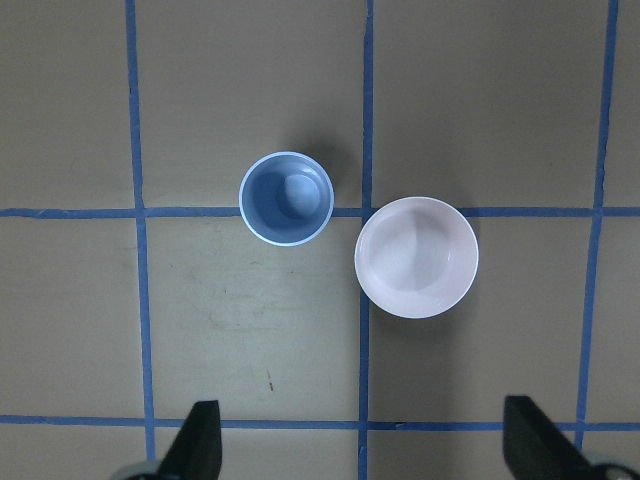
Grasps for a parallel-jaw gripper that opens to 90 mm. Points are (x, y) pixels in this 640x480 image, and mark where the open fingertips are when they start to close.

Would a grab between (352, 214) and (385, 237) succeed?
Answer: Yes

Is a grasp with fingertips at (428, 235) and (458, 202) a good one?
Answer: Yes

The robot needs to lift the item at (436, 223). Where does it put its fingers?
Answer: [[421, 247], [490, 231]]

